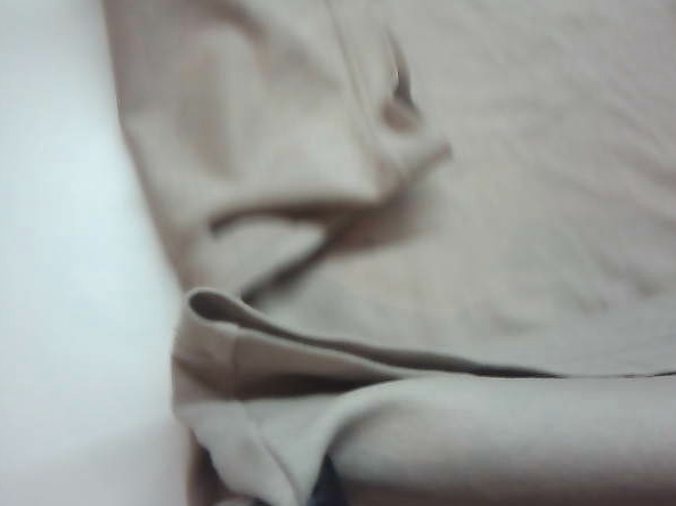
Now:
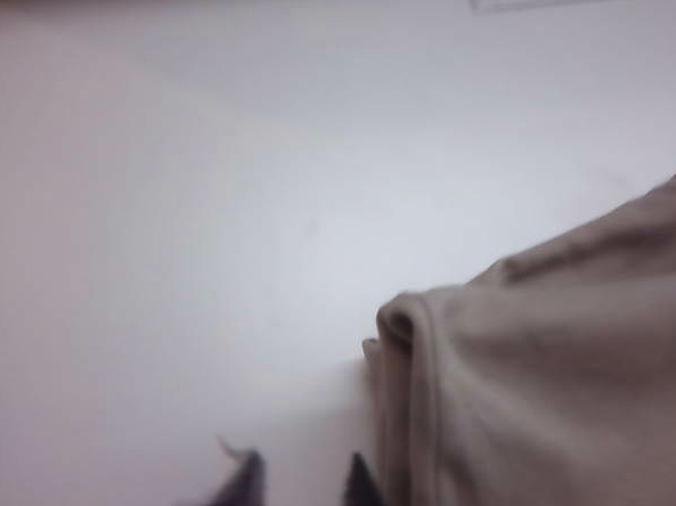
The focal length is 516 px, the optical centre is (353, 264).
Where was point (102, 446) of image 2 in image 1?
out of view
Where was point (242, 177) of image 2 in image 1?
out of view
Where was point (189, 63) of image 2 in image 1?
out of view
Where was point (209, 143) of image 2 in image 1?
out of view
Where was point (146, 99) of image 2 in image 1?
out of view
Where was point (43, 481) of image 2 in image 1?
out of view
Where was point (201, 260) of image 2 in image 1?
out of view
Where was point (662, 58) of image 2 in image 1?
out of view
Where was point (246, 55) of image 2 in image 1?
out of view
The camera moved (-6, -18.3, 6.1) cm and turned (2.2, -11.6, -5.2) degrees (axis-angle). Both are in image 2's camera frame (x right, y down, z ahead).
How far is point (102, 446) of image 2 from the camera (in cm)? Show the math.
Match in image 1: out of view, so can't triangulate
Estimated depth ≈ 21.8 cm
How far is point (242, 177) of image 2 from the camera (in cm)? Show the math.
Match in image 1: out of view, so can't triangulate
Estimated depth ≈ 26.3 cm
